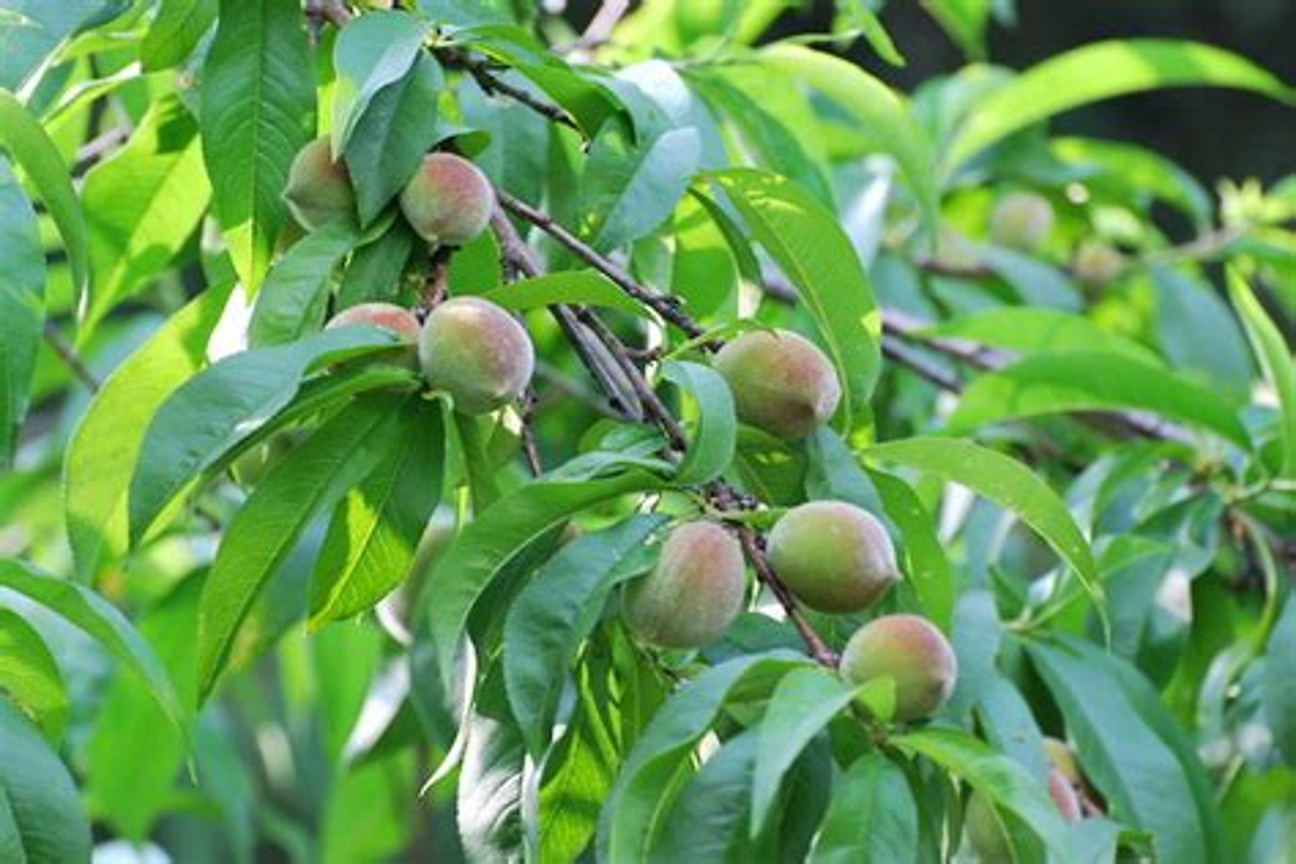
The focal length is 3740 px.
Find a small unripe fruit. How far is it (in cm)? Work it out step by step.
Pixel: (780, 381)
Edges: (723, 348), (829, 414)
Size in pixels = √((829 - 723)² + (414 - 348)²) = 125 px
Actual size ≈ 3.8 cm
Depth = focal length · actual size / size in pixels = 3740 · 3.8 / 125 = 113.7 cm
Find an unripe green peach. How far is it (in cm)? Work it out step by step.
Pixel: (832, 556)
Edges: (772, 531), (895, 581)
Size in pixels = √((895 - 772)² + (581 - 531)²) = 133 px
Actual size ≈ 3.9 cm
Depth = focal length · actual size / size in pixels = 3740 · 3.9 / 133 = 109.7 cm
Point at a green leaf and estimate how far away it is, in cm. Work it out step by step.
Pixel: (1092, 395)
Edges: (969, 389), (1226, 403)
Size in pixels = √((1226 - 969)² + (403 - 389)²) = 257 px
Actual size ≈ 10.8 cm
Depth = focal length · actual size / size in pixels = 3740 · 10.8 / 257 = 157.2 cm
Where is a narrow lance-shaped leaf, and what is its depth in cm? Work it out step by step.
Pixel: (285, 520)
Edges: (198, 682), (392, 395)
Size in pixels = √((392 - 198)² + (682 - 395)²) = 346 px
Actual size ≈ 10.6 cm
Depth = focal length · actual size / size in pixels = 3740 · 10.6 / 346 = 114.6 cm
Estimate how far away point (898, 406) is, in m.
1.848
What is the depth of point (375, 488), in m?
1.169
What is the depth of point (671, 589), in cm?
109.0
